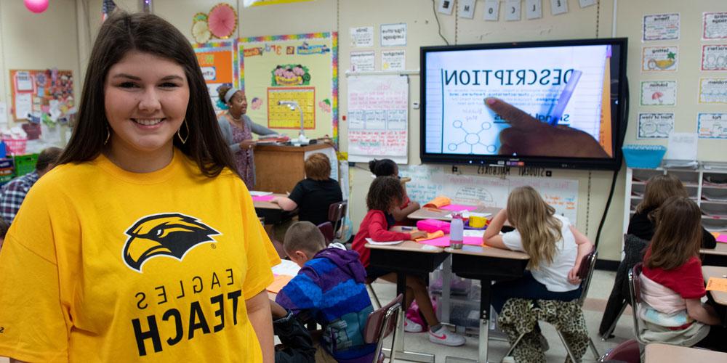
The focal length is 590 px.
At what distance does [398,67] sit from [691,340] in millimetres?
3820

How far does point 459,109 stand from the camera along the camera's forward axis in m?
5.70

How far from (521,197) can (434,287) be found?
5.28 ft

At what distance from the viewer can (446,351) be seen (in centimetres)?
378

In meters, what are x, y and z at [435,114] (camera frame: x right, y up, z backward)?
(0.71, 0.66, -5.80)

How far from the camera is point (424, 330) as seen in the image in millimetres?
4109

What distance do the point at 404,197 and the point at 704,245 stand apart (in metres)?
1.89

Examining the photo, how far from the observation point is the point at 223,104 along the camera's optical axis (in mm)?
6668

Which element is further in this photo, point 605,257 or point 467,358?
point 605,257

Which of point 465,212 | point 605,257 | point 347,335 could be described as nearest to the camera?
point 347,335

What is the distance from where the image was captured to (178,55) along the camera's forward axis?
1.01m

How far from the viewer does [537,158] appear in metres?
5.47

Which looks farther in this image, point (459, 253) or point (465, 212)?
point (465, 212)

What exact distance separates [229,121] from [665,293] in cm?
383

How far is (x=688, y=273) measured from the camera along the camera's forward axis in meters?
2.87

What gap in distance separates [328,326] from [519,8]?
399cm

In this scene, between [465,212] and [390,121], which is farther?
[390,121]

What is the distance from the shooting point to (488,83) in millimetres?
5555

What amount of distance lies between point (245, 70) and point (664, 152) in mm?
4312

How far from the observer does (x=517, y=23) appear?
17.8ft

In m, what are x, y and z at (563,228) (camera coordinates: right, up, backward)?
(1.13, -0.26, -3.32)

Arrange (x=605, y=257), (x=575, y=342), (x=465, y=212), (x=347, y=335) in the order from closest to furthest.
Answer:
(x=347, y=335), (x=575, y=342), (x=465, y=212), (x=605, y=257)

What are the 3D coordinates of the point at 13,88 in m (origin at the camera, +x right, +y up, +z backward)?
(-3.98, 1.05, -6.67)
